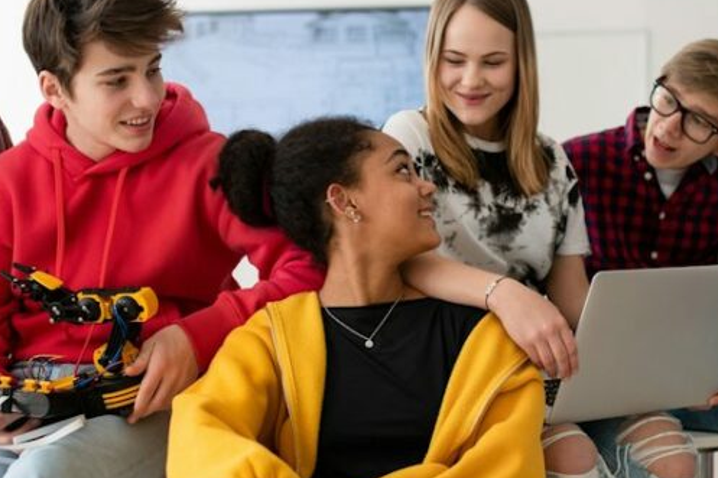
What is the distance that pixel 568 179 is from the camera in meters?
2.04

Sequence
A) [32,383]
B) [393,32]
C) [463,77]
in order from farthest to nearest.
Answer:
[393,32]
[463,77]
[32,383]

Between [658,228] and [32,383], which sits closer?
[32,383]

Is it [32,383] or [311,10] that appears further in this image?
[311,10]

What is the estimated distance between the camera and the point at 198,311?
188 centimetres

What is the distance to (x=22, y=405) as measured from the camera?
5.24 feet

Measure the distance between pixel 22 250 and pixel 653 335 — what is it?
0.96 m

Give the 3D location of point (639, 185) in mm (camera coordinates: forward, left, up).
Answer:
(2324, -540, 102)

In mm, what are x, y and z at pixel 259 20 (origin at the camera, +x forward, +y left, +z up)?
(5395, 441, 964)

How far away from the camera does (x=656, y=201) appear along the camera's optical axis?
232 cm

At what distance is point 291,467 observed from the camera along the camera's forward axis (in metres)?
1.58

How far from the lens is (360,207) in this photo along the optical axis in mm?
1738

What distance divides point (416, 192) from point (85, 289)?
19.4 inches

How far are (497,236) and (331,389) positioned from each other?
0.47 meters

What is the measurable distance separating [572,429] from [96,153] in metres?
0.86

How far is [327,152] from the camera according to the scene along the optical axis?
1.77 m

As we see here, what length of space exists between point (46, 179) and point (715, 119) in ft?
3.95

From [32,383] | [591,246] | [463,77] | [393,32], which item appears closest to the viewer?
[32,383]

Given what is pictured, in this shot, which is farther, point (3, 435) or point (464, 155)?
point (464, 155)

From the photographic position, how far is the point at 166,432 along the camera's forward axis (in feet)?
5.64

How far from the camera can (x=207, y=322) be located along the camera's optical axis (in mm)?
1761

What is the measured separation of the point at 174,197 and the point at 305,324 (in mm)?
368

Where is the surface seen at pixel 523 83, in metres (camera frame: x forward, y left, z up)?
(1.97, -0.27, 0.25)
